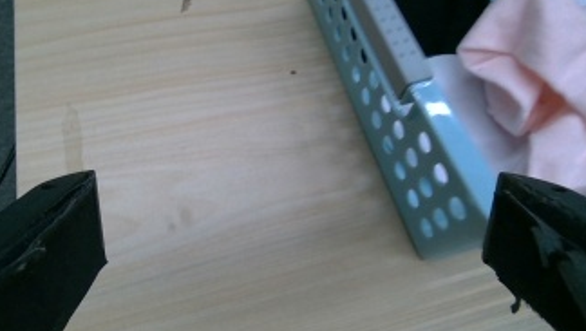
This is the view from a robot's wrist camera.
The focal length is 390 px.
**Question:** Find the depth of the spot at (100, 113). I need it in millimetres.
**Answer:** 219 mm.

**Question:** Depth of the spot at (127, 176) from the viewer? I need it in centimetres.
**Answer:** 20.6 cm.

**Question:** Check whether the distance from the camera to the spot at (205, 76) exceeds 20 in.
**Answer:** No.

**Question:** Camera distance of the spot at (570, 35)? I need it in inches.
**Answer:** 7.7 in.

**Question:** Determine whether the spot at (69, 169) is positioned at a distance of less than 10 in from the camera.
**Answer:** Yes.

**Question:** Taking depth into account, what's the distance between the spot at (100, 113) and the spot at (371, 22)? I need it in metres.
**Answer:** 0.157 m.

